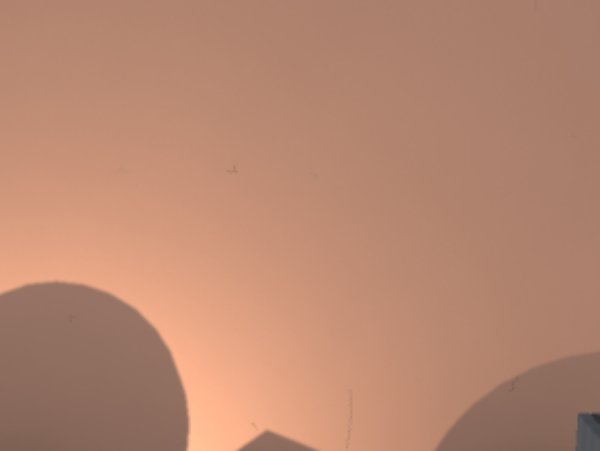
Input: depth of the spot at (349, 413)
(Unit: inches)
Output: It's roughly 9.6 inches from the lens.
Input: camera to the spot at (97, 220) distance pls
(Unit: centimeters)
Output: Maybe 23.2 centimeters.
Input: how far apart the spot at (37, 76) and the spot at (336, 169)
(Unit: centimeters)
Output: Somewhere around 6.6 centimeters.
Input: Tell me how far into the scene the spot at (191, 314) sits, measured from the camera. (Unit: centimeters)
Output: Close to 23.8 centimeters.
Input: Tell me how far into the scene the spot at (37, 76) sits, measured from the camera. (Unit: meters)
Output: About 0.225 meters.
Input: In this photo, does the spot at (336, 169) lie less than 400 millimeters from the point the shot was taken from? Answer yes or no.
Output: yes
